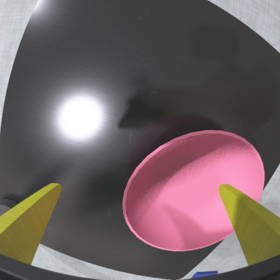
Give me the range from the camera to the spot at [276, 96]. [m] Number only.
0.171
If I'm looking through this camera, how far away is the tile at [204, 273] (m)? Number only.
0.275
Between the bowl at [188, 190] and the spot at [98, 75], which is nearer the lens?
spot at [98, 75]
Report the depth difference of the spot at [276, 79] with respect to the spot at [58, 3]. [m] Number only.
0.026
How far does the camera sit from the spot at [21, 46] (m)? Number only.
0.152
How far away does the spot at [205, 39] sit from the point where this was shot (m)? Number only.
0.154
